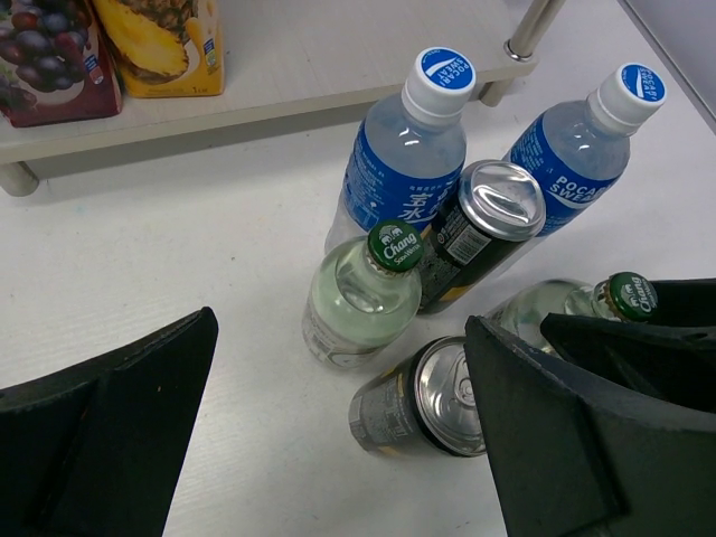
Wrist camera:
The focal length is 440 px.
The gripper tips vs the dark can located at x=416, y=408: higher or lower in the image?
higher
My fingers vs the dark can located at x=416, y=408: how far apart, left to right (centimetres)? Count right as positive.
+3.3
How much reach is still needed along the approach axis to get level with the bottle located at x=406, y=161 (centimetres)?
10.6
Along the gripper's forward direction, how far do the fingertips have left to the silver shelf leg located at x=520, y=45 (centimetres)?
35.3
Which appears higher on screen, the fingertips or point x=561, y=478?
the fingertips
